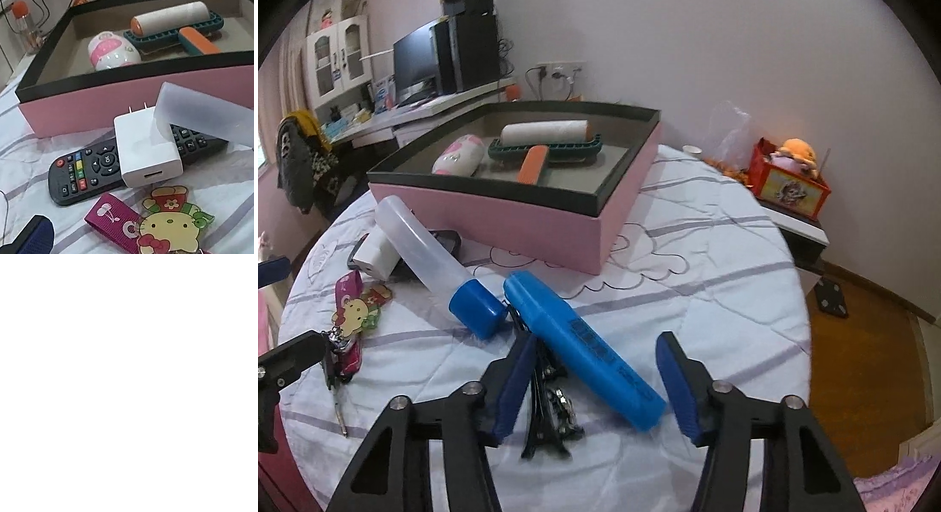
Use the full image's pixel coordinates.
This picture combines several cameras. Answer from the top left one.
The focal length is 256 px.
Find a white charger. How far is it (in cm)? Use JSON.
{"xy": [146, 157], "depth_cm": 16.3}
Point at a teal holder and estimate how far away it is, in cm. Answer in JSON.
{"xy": [205, 30], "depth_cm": 29.8}
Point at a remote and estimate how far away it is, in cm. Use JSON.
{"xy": [97, 169], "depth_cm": 18.9}
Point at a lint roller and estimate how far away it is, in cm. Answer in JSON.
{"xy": [172, 22], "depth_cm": 29.5}
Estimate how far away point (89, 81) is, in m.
0.197
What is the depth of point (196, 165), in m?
0.191
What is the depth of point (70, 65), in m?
0.315
